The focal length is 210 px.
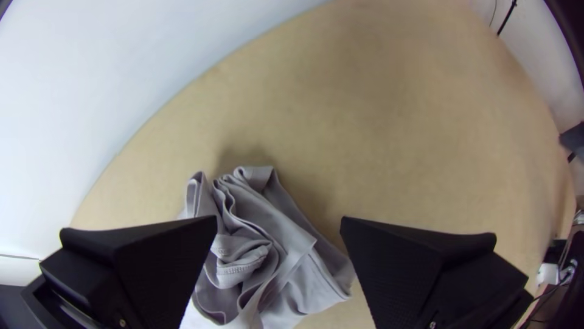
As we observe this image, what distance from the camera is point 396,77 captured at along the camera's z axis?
24.0cm

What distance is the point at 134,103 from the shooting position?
295 mm

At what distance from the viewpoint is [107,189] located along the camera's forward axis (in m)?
0.326

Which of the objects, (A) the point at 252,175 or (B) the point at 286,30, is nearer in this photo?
(A) the point at 252,175

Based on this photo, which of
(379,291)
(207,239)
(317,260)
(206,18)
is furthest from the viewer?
(206,18)

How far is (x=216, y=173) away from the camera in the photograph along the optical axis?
0.269 meters

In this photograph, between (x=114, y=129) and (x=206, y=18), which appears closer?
(x=206, y=18)

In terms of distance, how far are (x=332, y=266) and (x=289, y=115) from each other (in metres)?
0.187

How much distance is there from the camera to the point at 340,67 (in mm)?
263

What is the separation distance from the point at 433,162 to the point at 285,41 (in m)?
0.281

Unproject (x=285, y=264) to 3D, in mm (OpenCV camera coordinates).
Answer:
(6, 86, 173)

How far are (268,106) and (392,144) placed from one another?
0.166 meters

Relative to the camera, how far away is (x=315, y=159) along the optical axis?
0.794 ft

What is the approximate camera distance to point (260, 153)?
0.854ft

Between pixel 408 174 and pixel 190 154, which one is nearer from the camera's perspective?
pixel 408 174

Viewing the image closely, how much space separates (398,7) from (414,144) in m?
0.297

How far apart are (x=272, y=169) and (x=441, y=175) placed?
209mm

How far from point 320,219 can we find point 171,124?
0.271 m

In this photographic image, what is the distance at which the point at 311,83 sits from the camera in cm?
26.7

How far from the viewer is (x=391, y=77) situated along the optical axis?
242 mm

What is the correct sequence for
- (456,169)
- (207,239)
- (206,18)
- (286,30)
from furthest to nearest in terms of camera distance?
(286,30), (206,18), (456,169), (207,239)

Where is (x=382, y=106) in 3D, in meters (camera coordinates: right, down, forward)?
(0.132, -0.077, 0.237)

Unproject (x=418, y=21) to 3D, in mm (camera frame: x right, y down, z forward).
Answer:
(258, -269, 252)
